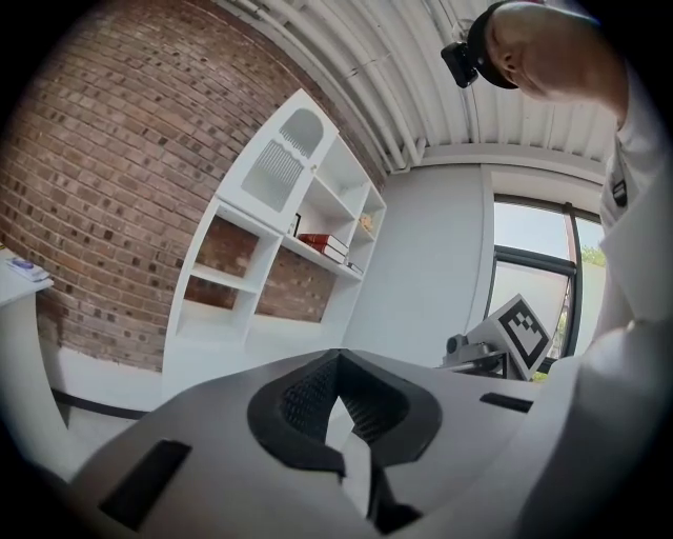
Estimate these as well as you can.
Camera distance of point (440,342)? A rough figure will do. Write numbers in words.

ninety-six centimetres

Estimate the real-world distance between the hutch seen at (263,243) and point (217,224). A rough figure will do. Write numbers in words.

twenty-six centimetres

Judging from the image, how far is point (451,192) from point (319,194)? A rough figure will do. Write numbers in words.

one hundred twenty-nine centimetres

